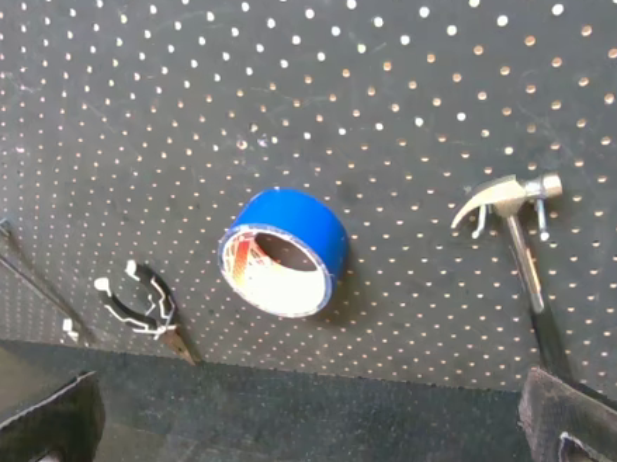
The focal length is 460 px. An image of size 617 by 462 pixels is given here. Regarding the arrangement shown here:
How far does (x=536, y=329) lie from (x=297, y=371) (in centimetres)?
26.6

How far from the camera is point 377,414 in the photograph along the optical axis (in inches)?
17.90

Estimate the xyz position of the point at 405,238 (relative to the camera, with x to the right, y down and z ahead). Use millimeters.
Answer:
(74, 5, 350)

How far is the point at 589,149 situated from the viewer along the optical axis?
0.872 ft

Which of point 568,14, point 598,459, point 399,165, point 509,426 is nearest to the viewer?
point 598,459

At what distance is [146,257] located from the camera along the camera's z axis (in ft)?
1.555

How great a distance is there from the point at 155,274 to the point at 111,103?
0.193m

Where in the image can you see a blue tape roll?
(284, 253)

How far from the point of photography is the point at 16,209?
487mm

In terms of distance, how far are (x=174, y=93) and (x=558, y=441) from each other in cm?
31.9

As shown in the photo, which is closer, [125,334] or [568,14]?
[568,14]

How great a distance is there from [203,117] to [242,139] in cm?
3.3

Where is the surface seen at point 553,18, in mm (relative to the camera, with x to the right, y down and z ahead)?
(123, -107, 231)

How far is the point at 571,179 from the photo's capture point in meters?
0.280

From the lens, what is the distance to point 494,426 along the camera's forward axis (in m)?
0.411

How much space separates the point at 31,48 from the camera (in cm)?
35.0

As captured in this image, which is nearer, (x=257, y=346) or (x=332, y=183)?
(x=332, y=183)

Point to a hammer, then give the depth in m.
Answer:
(519, 253), 0.313 m

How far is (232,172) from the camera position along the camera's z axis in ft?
1.194

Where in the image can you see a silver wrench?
(26, 282)
